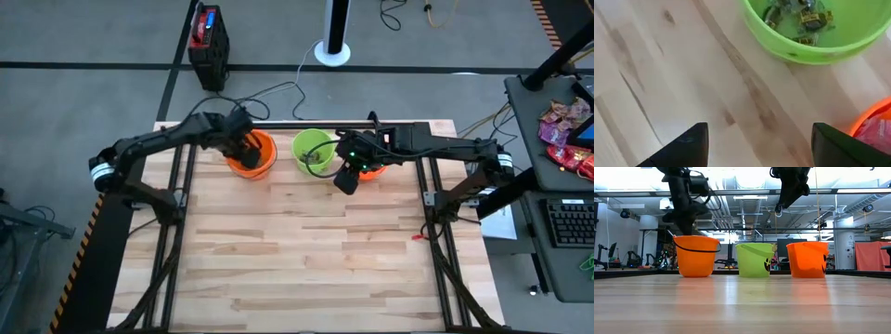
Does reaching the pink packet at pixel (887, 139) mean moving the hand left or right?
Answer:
right
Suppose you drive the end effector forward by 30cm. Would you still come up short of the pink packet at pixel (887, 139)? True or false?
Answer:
false
